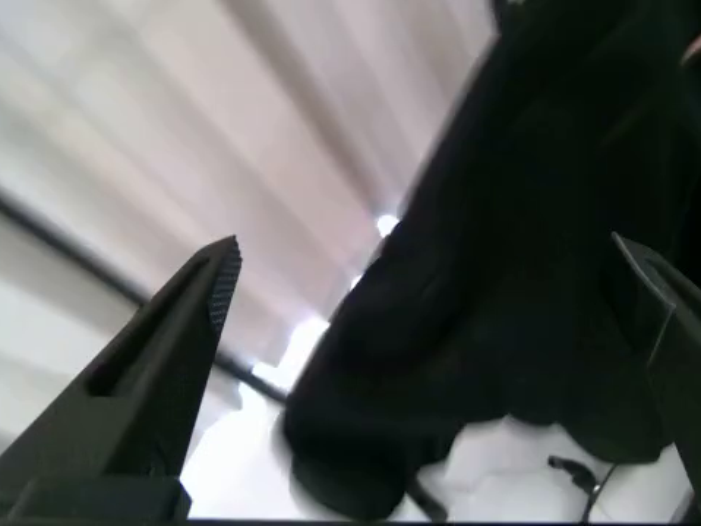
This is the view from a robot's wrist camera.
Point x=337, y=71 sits 42.9in from the camera.
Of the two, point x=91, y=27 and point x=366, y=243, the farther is point x=366, y=243.
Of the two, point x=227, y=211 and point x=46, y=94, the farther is point x=227, y=211.
